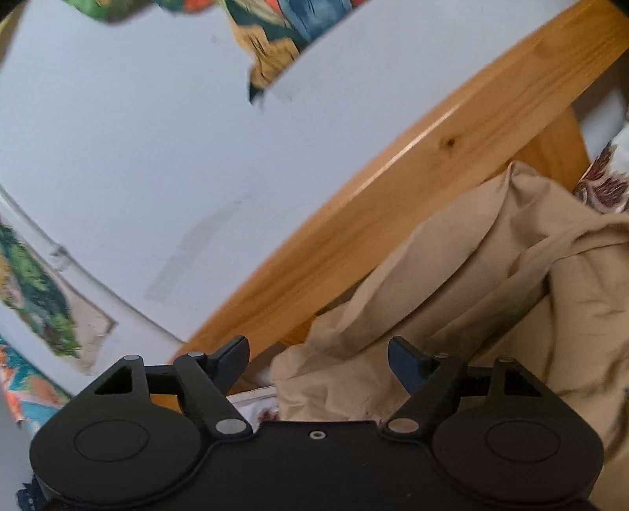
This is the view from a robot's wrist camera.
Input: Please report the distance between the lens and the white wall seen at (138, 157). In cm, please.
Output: 19.3cm
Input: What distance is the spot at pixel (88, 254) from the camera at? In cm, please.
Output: 24.7cm
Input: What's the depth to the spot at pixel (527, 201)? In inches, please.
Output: 5.3in
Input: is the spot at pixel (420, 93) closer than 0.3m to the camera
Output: yes
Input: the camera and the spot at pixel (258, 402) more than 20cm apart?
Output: yes
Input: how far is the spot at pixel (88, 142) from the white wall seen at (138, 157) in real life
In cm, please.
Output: 6.1cm
